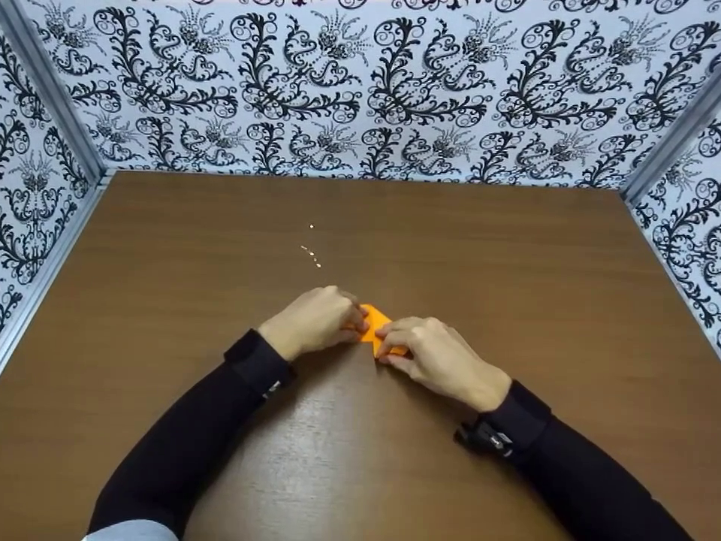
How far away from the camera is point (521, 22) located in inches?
25.82

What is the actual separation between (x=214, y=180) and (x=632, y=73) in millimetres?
826

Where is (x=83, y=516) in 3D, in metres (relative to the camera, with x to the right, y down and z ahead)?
(-0.294, 0.261, 0.385)

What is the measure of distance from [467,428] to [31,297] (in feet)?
2.578

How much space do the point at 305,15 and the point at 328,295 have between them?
451mm

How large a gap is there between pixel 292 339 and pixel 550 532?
375 mm

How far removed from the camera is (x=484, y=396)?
1.631 ft

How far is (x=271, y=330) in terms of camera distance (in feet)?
1.620

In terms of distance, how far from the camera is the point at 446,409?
57.6 centimetres

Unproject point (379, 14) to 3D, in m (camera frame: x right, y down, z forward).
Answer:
(0.027, -0.404, 0.625)

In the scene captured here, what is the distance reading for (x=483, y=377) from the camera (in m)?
0.507

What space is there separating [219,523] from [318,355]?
0.250 metres

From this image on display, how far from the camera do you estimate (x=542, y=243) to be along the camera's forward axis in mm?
859

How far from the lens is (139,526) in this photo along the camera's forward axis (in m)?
0.363

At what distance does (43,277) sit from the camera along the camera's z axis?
0.699 meters

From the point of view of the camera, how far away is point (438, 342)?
52.3cm

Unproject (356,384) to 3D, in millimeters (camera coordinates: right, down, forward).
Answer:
(-8, 167, 580)
